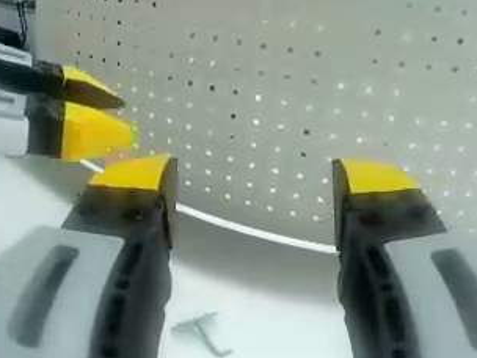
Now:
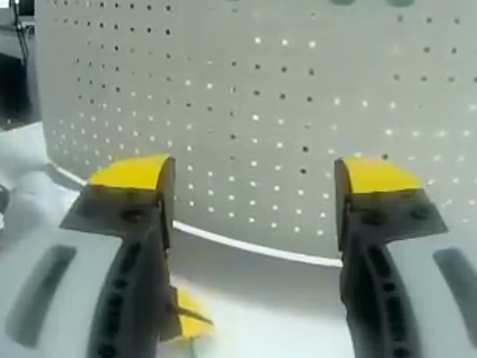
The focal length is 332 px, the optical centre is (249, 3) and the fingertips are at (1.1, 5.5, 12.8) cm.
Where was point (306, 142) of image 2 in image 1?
[308, 125]
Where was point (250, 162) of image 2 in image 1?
[250, 143]
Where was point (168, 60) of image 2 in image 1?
[172, 36]
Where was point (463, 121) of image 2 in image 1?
[464, 113]
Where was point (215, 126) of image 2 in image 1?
[217, 105]
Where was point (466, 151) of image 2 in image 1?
[466, 143]
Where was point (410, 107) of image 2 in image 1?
[413, 95]
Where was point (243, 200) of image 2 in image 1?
[241, 181]
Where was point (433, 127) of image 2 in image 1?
[435, 117]
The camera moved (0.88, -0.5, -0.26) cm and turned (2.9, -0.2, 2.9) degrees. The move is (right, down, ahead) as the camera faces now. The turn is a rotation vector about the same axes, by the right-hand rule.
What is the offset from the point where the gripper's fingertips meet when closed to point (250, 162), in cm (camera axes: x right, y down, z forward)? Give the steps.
Same point in image 1: (250, 143)
Lens distortion: too large to triangulate
Depth ≈ 31.4 cm
Right of the camera ≈ 0.1 cm
Down from the camera ≈ 16.4 cm
From the fingertips = (right, down, depth) − fingertips = (0.1, 16.4, 31.4) − (1.1, 5.5, 12.8) = (-1.0, 10.9, 18.6) cm
Between the fingers? no
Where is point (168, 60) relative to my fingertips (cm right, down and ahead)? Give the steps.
Same point in image 1: (172, 36)
Lens distortion: small
Without the rotation = (172, 36) rotated by (-2.9, 0.2, -2.9) degrees = (175, 57)
Shift in x = 175 − 168 = 7 px, too small to triangulate
Depth ≈ 34.7 cm
Right of the camera ≈ -8.7 cm
Down from the camera ≈ 6.1 cm
From the fingertips = (right, down, depth) − fingertips = (-8.7, 6.1, 34.7) − (1.1, 5.5, 12.8) = (-9.8, 0.6, 21.9) cm
Between the fingers? no
